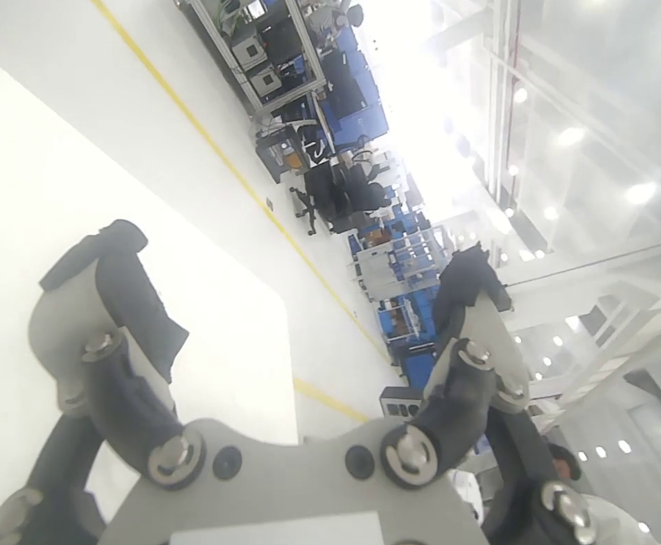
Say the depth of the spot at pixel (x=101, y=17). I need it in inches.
56.1 inches.
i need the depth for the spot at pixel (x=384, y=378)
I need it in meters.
5.392 meters.
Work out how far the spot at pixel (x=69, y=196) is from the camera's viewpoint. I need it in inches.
14.3 inches.
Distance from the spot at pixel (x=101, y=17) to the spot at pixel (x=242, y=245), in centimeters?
152.7 centimeters.
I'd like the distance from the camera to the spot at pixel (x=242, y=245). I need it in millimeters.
2238 millimeters.
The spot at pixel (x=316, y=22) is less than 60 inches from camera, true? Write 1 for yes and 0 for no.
0
